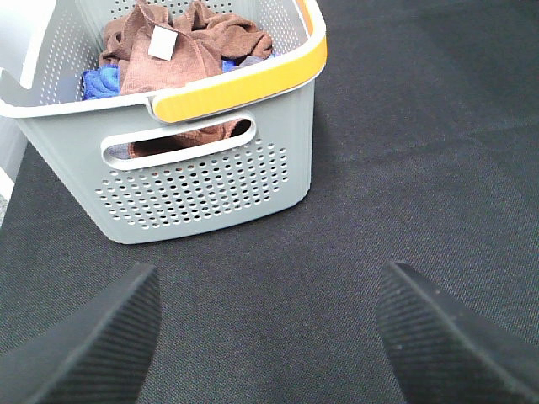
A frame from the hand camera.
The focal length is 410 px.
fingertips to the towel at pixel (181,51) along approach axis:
42.0 cm
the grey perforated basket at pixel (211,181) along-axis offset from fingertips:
25.0 cm
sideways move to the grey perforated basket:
4.7 cm to the left
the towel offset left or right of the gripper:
9.7 cm to the left
